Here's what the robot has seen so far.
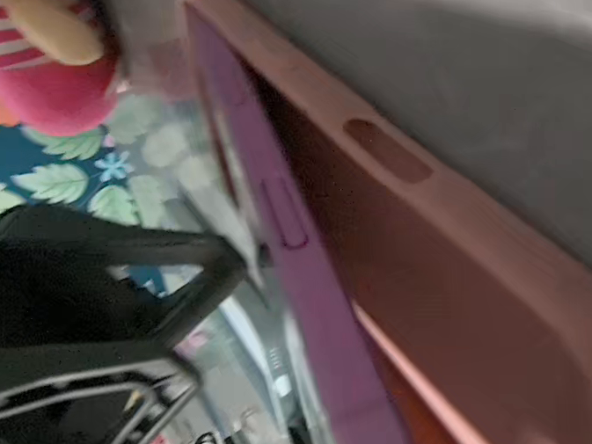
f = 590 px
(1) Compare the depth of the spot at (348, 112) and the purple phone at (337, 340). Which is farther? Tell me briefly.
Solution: The spot at (348, 112) is the more distant one.
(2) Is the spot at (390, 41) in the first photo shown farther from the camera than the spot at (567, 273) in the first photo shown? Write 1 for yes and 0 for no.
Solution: 1
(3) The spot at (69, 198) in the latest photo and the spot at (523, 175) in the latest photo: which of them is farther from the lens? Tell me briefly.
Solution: Farther: the spot at (69, 198) in the latest photo
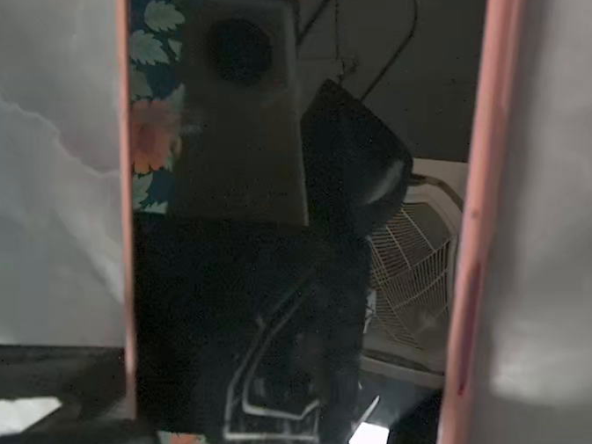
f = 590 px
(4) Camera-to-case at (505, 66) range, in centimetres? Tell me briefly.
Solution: Its depth is about 8.5 cm.
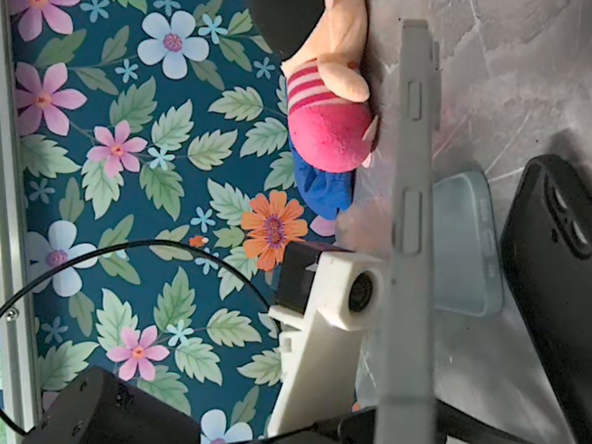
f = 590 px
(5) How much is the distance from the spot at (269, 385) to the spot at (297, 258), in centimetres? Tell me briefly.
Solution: Approximately 56.4 cm.
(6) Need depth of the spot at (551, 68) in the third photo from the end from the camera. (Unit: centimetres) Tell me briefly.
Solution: Somewhere near 6.7 cm.
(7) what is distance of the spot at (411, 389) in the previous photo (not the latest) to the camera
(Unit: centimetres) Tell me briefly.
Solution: Roughly 10.1 cm from the viewpoint.
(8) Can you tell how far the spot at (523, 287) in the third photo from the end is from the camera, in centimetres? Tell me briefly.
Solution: About 7.5 cm.
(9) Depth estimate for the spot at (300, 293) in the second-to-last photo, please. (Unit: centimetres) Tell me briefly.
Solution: The depth is 11.0 cm.
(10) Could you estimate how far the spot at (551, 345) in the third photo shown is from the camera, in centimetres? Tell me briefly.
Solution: 25.3 cm from the camera.
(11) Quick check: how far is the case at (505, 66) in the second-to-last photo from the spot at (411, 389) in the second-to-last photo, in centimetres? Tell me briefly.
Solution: Roughly 5.3 cm.
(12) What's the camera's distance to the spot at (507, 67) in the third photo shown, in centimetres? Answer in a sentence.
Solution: The spot at (507, 67) in the third photo shown sits about 26.7 cm away.
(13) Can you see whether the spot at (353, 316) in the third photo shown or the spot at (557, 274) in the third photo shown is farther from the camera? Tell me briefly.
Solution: That's the spot at (353, 316) in the third photo shown.
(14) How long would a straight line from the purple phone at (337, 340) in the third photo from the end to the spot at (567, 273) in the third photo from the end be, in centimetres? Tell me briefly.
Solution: The distance is about 3.2 cm.
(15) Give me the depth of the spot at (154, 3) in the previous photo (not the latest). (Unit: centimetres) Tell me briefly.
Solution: I'd say 11.7 cm.
